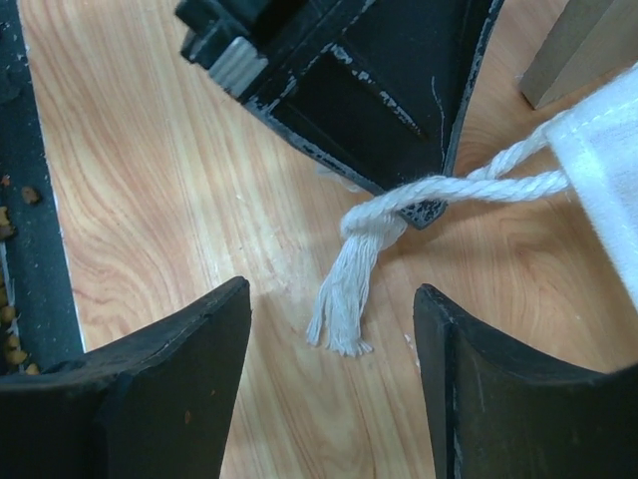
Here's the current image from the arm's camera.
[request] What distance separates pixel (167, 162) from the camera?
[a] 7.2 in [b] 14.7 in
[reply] [a] 7.2 in
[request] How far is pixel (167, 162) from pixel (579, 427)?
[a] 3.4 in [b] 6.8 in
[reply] [b] 6.8 in
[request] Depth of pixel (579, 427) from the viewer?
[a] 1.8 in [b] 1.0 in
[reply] [a] 1.8 in
